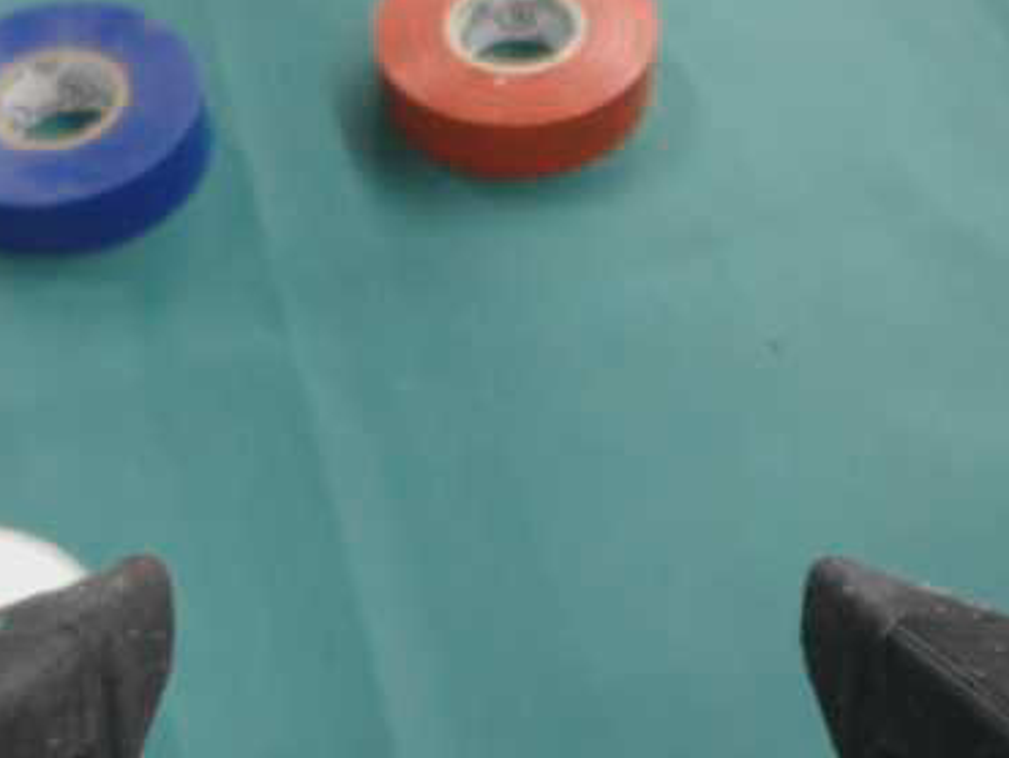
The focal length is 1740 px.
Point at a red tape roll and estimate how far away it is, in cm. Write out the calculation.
Location: (514, 39)
Edge pixels: (377, 54), (653, 54)
Span in the image = 653 - 377 = 276 px
Real span: about 7.1 cm
Distance = focal length * real span / span in the image = 1740 * 7.1 / 276 = 44.8 cm
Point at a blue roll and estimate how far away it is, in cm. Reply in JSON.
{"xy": [61, 121], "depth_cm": 45.1}
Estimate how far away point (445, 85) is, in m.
0.44
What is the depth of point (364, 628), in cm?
37.5
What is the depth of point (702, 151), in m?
0.45
